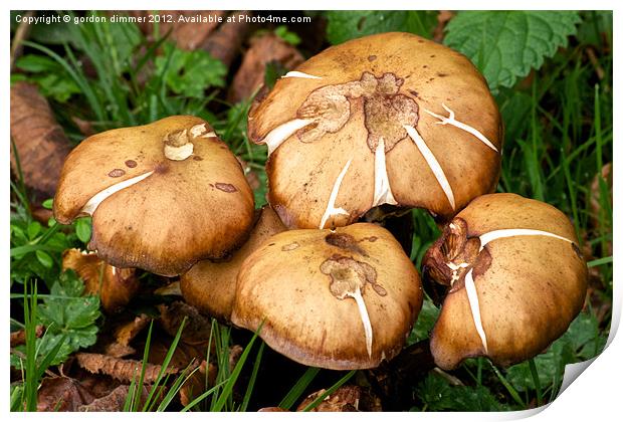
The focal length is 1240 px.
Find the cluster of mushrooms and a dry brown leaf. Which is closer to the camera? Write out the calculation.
Cluster of mushrooms: at (324, 202), depth ≈ 40.0 cm
Dry brown leaf: at (36, 139), depth ≈ 54.6 cm
Comparison: 40.0 < 54.6
Answer: cluster of mushrooms
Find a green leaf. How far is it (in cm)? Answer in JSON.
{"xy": [509, 40], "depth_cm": 51.0}
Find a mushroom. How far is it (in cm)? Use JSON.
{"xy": [377, 133], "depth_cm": 40.2}
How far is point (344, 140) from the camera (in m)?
0.40
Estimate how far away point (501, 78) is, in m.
0.51
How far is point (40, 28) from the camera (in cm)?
60.7
